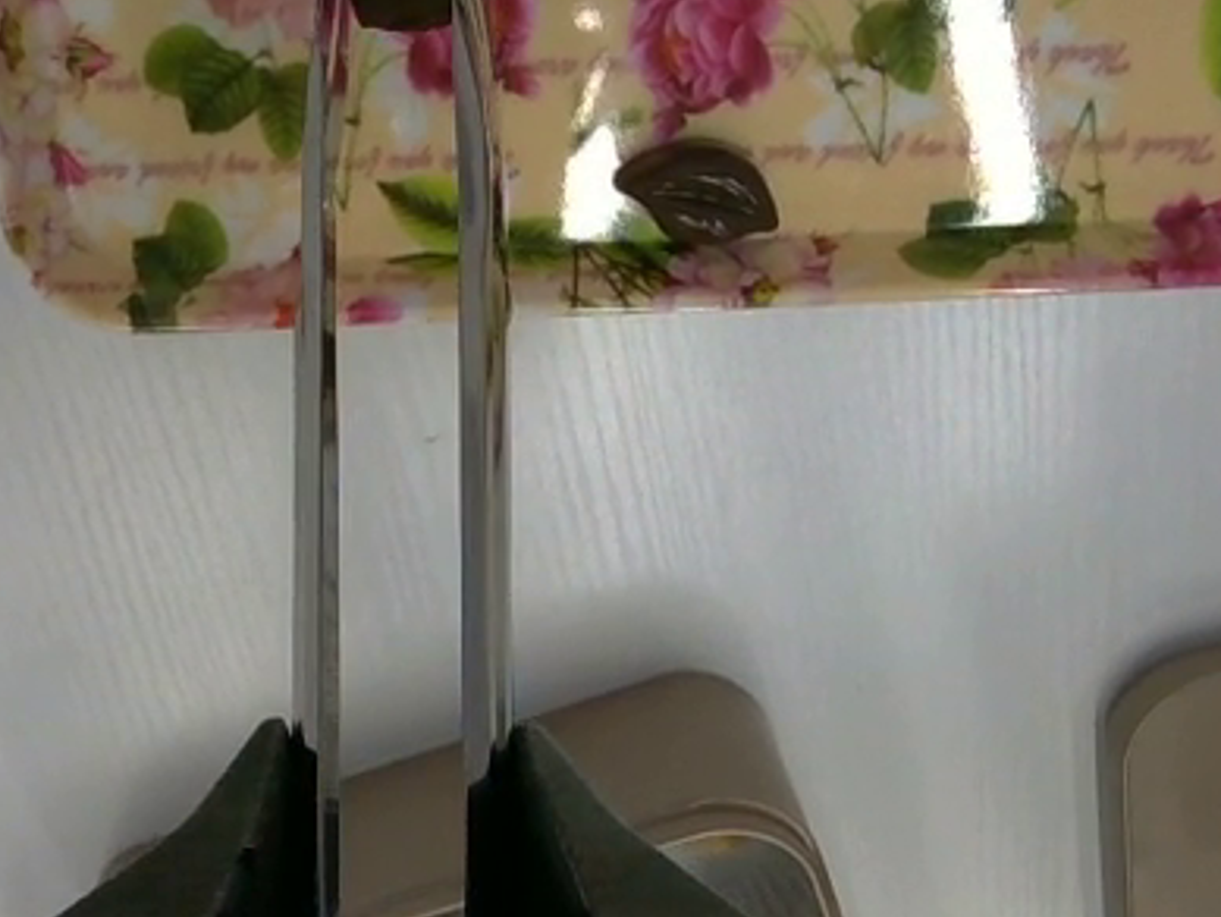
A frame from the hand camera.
Side to side, the width of the dark brown chocolate located at (695, 186) is about 2 cm.
